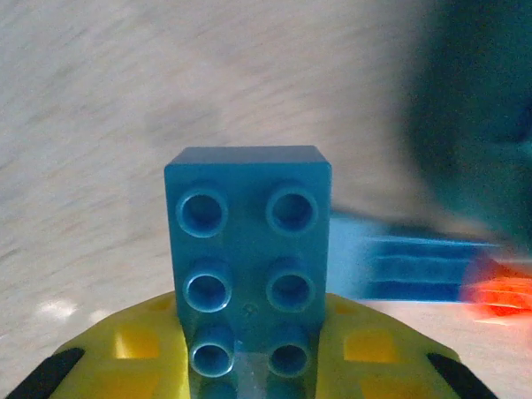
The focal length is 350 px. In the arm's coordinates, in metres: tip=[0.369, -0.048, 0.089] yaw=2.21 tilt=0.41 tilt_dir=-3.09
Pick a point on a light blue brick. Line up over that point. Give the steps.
Light blue brick: at (249, 259)
Going straight down, the gripper lands at: (253, 312)
Gap right in the picture ≈ -0.007 m
Gap up in the picture ≈ 0.023 m
Picture right, in the arm's axes = (cos(yaw), sin(yaw)) = (cos(2.21), sin(2.21)) = (-0.597, 0.803)
Picture up, in the arm's axes = (-sin(yaw), cos(yaw)) = (-0.803, -0.597)
Move = gap right · picture right + gap up · picture up = -0.007 · (-0.597, 0.803) + 0.023 · (-0.803, -0.597) = (-0.014, -0.019) m
Goal = tip + move = (0.369, -0.048) + (-0.014, -0.019) = (0.355, -0.067) m
Distance to move = √((-0.014)² + (-0.019)²) = 0.024 m
Already lined up (within 0.02 m)? 0.024 ≥ 0.02, so no
